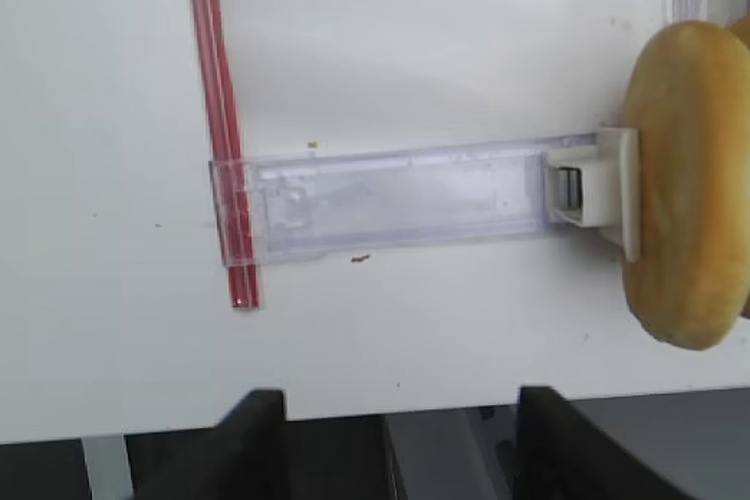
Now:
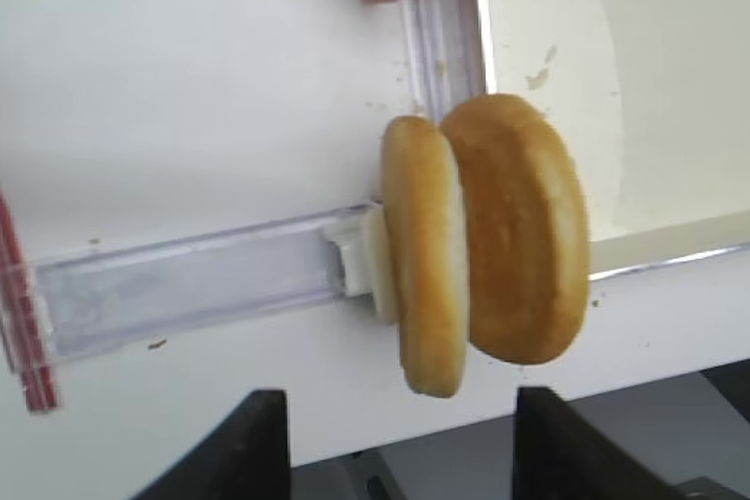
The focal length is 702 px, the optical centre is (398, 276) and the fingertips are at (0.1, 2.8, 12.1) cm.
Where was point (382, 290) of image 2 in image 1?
[630, 222]
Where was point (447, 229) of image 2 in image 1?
out of view
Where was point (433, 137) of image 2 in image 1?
[733, 42]
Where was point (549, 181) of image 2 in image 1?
out of view
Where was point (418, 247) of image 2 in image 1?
[710, 166]
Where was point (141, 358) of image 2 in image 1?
[344, 270]
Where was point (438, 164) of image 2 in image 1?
[743, 71]
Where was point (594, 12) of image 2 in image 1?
out of view
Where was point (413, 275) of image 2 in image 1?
[693, 199]
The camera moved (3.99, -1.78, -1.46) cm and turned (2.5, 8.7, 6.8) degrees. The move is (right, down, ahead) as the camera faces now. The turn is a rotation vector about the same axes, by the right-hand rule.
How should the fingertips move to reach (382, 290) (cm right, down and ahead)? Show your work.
Same point in image 1: (630, 222)
Lens distortion: small
With the camera's turn undone = (630, 222) rotated by (-2.5, -8.7, -6.8) degrees = (510, 234)
Shift in x = 510 - 382 = 128 px
Pixels from centre = 510 - 398 = 112 px
Depth = (focal length · move right - pixels from centre · move ahead) / shift = (702 · 3.99 - 112 · (-1.46)) / 128 = (2800.98 - (-163.52)) / 128 = 2964.5 / 128 = 23.2 cm
Right of the camera = (x - centre x) · depth / focal length = (382 - 398) · 23.2 / 702 = -0.5 cm
Down from the camera = (y - centre y) · depth / focal length = (290 - 276) · 23.2 / 702 = 0.5 cm
Offset = (right, down, depth) - fingertips = (-0.5, 0.5, 23.2) - (0.1, 2.8, 12.1) = (-0.6, -2.3, 11.1) cm
Between the fingers? no
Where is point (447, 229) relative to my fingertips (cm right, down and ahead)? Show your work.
Same point in image 1: out of view, so can't triangulate
Depth ≈ 19.4 cm
Right of the camera = (x - centre x) · depth / focal length = (447 - 398) · 19.4 / 702 = 1.4 cm
Down from the camera = (y - centre y) · depth / focal length = (229 - 276) · 19.4 / 702 = -1.3 cm
Offset = (right, down, depth) - fingertips = (1.4, -1.3, 19.4) - (0.1, 2.8, 12.1) = (1.3, -4.1, 7.3) cm
Between the fingers? no
